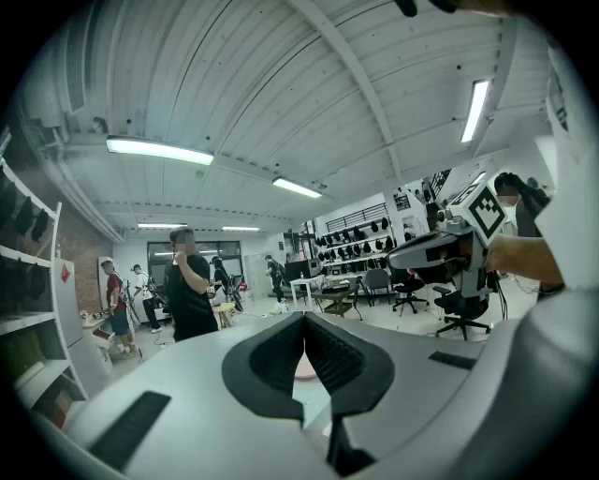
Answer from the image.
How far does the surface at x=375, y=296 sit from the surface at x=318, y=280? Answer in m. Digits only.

1.475

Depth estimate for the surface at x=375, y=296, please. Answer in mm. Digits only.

3017

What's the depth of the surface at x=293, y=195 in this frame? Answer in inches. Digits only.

137.9

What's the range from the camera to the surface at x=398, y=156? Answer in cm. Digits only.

231.3

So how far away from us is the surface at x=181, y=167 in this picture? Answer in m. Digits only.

1.677

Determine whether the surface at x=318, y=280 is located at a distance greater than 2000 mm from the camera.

Yes

